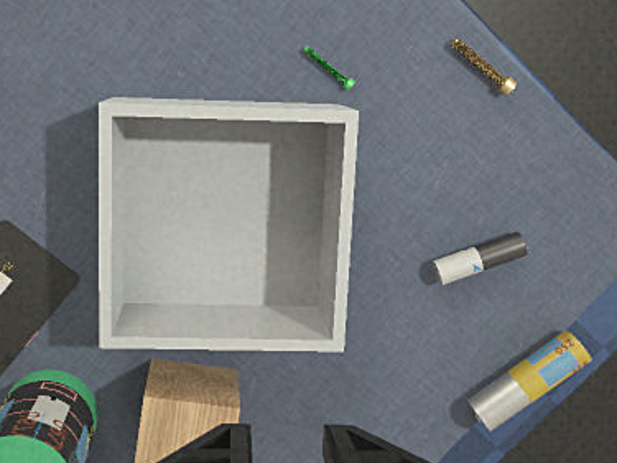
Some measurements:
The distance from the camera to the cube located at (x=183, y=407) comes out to 37.7 cm.
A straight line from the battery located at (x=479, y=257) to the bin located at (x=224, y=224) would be 14.1 cm long.
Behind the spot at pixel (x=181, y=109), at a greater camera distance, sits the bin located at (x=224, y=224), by 6.8 cm.
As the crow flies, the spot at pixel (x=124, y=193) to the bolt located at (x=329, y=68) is 12.9 cm.
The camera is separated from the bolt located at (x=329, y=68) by 39.4 cm.
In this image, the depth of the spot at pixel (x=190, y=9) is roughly 38.2 cm.
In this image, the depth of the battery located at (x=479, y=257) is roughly 41.8 cm.
